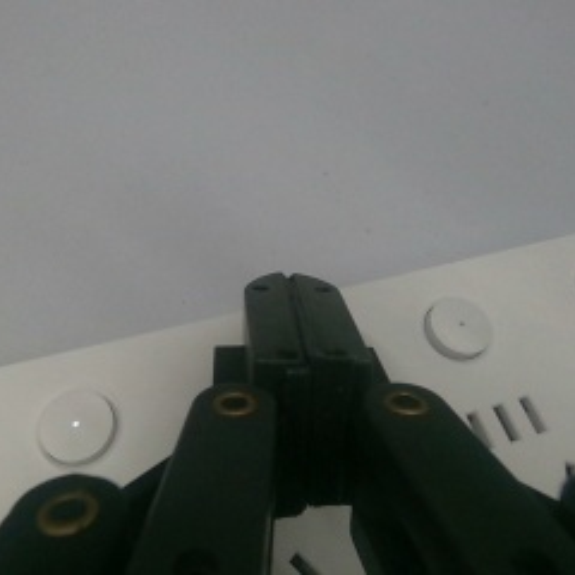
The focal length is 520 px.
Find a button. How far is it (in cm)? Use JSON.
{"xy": [75, 425], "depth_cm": 10.0}
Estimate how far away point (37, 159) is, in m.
0.174
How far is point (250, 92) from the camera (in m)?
0.197
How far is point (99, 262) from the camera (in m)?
0.156
